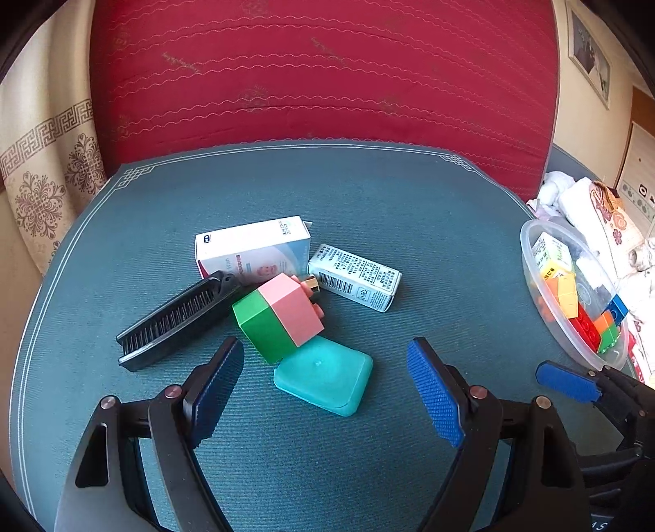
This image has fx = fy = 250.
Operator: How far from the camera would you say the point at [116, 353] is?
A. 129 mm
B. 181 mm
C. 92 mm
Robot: A. 129 mm
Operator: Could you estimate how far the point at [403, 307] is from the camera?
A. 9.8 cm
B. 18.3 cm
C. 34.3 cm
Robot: B. 18.3 cm
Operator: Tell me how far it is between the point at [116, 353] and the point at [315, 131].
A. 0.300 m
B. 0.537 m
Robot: B. 0.537 m
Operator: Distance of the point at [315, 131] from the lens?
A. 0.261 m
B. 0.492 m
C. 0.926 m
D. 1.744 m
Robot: B. 0.492 m
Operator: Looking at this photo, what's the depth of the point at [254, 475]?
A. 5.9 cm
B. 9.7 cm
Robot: B. 9.7 cm
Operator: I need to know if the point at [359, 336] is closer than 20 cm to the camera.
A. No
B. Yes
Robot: B. Yes
